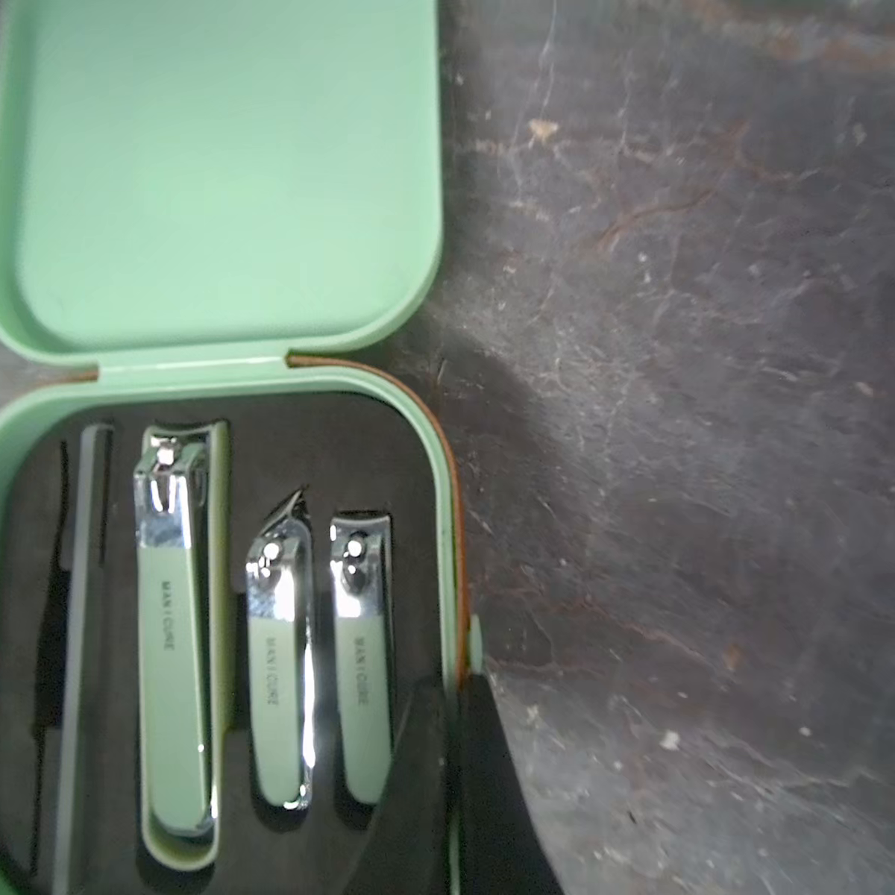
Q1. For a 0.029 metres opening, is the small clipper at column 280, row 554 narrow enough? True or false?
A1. true

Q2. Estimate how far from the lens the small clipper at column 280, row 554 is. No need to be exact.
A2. around 0.11 metres

